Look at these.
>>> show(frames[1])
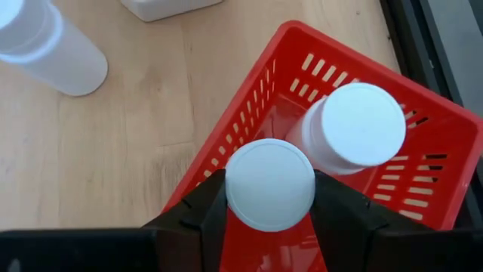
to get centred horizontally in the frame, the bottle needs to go right.
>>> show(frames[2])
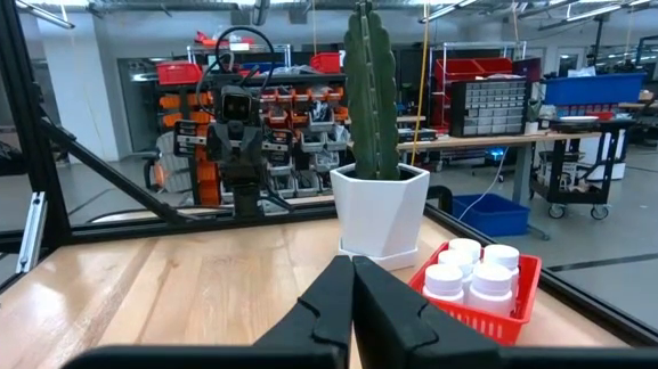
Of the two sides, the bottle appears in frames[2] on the right.
